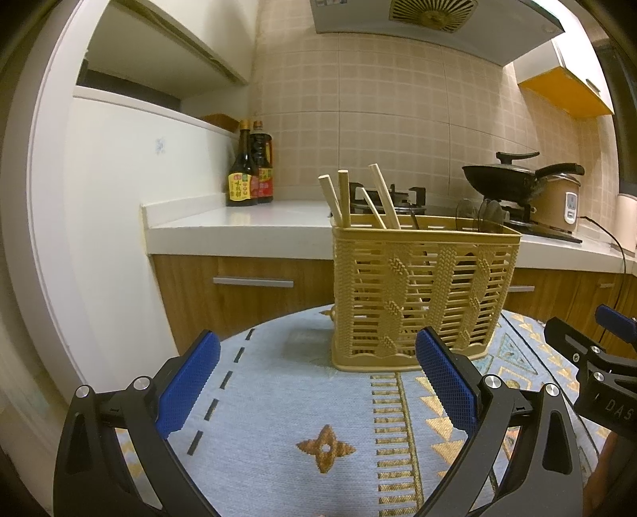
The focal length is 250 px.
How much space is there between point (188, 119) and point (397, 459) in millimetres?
714

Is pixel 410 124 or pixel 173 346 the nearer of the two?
pixel 173 346

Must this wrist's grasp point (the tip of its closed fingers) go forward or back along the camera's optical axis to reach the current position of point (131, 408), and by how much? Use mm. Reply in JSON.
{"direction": "back", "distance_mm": 84}

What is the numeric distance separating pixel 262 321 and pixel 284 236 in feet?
0.555

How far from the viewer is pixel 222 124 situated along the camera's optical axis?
27.01 inches

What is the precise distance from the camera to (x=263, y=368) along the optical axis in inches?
9.47

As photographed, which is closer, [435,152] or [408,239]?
[408,239]

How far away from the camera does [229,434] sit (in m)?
0.158

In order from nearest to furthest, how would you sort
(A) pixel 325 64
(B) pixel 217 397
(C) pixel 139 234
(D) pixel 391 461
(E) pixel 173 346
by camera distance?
(D) pixel 391 461 < (B) pixel 217 397 < (C) pixel 139 234 < (E) pixel 173 346 < (A) pixel 325 64

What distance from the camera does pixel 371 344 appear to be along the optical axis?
0.732 feet

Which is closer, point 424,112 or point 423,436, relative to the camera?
point 423,436

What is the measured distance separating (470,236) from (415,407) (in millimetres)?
157

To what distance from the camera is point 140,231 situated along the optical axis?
375mm

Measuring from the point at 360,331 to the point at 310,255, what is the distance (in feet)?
0.567

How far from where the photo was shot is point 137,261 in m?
0.369

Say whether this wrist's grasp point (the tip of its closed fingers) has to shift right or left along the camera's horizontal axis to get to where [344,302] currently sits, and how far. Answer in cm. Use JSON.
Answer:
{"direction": "right", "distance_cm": 2.3}

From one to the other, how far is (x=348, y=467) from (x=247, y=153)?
768mm

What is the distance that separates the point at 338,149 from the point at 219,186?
46.2 cm

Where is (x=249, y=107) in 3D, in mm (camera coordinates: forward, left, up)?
(808, 276, 627)

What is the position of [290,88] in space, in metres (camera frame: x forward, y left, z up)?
(0.787, 0.110, 0.698)

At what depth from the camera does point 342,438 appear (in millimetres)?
159

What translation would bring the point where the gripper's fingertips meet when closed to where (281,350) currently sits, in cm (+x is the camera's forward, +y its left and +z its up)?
(14.0, 4.2, -6.5)

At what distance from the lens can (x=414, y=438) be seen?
0.488 ft

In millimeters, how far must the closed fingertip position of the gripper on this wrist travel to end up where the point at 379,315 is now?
97

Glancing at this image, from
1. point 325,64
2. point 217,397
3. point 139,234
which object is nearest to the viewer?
point 217,397

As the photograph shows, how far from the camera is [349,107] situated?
798mm

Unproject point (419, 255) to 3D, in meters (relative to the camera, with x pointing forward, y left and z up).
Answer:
(0.184, -0.081, 0.007)
